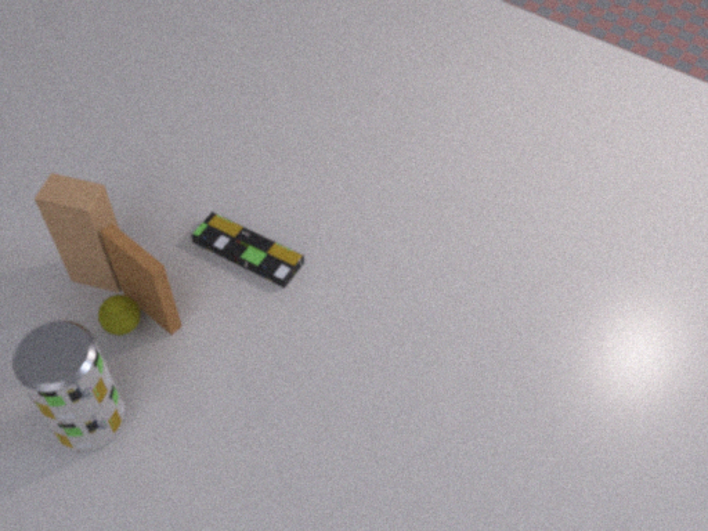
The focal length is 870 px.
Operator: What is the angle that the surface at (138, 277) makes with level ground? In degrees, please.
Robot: roughly 90°
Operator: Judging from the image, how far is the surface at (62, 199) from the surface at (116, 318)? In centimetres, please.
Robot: roughly 12 centimeters
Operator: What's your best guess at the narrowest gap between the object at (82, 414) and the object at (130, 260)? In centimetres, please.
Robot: roughly 8 centimeters
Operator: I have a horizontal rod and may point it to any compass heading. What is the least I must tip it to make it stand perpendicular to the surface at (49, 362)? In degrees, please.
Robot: roughly 90°
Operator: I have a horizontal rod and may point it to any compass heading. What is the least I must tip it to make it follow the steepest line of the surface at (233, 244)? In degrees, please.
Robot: roughly 0°
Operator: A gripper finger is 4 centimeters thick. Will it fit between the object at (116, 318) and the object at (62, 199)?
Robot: no
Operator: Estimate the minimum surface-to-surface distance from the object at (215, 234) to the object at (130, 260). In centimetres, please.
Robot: roughly 8 centimeters
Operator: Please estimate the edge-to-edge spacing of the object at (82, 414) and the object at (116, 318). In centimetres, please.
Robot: roughly 5 centimeters
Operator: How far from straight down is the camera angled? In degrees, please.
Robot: roughly 36°
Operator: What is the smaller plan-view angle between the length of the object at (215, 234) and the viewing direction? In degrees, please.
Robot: roughly 60°
